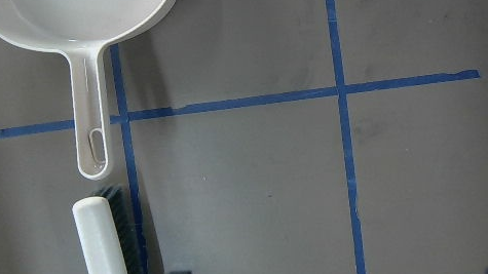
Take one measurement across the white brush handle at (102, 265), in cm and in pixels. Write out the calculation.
Real size ~ 3.9 cm
Endpoints: (87, 269), (123, 260)
Apparent size = sqrt((123 - 87)**2 + (269 - 260)**2) = 37 px
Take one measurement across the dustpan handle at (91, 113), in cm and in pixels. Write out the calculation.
Real size ~ 3.2 cm
Endpoints: (74, 115), (108, 112)
Apparent size = sqrt((108 - 74)**2 + (115 - 112)**2) = 34 px
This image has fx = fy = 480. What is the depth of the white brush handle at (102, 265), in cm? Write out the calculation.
Depth = focal length * real size / apparent size = 480 * 3.9 / 37 = 50.6 cm
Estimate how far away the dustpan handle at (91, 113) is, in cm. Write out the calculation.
Depth = focal length * real size / apparent size = 480 * 3.2 / 34 = 45.2 cm
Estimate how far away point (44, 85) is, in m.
0.53
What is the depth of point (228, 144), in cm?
53.0
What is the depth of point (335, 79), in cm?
52.5
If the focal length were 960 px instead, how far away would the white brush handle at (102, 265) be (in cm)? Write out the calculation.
Depth = focal length * real size / apparent size = 960 * 3.9 / 37 = 101.2 cm
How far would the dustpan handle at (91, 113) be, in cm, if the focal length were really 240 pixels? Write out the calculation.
Depth = focal length * real size / apparent size = 240 * 3.2 / 34 = 22.6 cm
